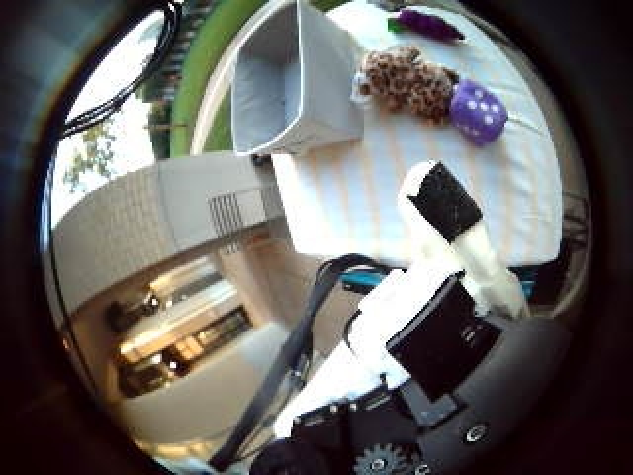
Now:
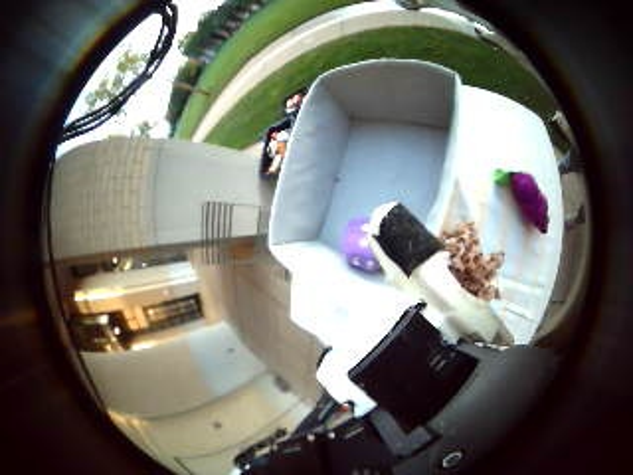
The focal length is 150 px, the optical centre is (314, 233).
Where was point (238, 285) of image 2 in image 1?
[271, 279]
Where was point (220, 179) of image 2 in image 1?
[219, 178]
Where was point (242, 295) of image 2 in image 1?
[277, 287]
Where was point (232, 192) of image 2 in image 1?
[233, 187]
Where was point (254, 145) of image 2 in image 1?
hidden
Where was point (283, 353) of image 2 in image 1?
[330, 331]
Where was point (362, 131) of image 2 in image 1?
[288, 65]
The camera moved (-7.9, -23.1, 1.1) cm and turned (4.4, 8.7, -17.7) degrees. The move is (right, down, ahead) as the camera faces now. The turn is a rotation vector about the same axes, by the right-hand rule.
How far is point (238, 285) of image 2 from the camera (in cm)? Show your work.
Same point in image 1: (271, 279)
Lens distortion: too large to triangulate
Depth by eye ≈ 249.5 cm
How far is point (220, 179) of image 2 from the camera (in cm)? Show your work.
Same point in image 1: (219, 178)
Lens distortion: too large to triangulate
Depth by eye ≈ 110.5 cm
